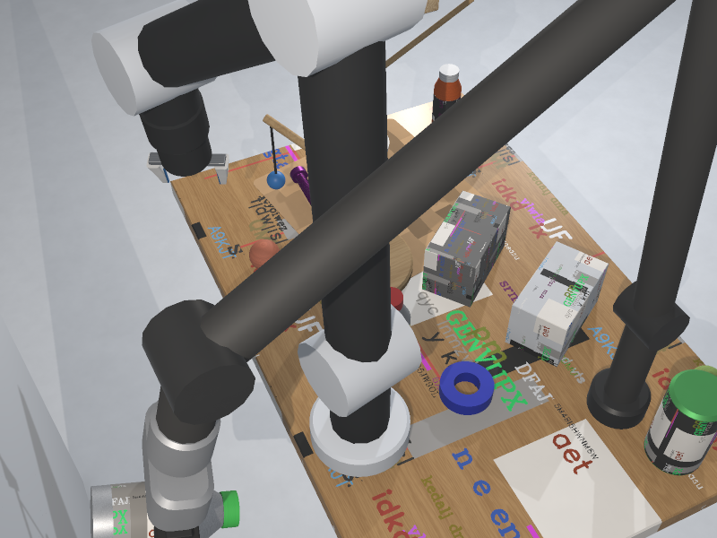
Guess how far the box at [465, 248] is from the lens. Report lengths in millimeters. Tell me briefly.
The camera depth at the box at [465, 248] is 1132 mm.
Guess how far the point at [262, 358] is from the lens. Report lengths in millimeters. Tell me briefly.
The camera depth at the point at [262, 358] is 1116 mm.
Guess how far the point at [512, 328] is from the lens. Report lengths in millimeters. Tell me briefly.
The camera depth at the point at [512, 328] is 1104 mm.
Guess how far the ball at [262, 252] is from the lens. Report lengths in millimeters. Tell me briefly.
The camera depth at the ball at [262, 252] is 1184 mm.
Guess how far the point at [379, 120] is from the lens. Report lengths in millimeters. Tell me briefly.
The camera depth at the point at [379, 120] is 686 mm.
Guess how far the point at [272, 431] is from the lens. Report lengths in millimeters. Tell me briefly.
The camera depth at the point at [272, 431] is 1866 mm.
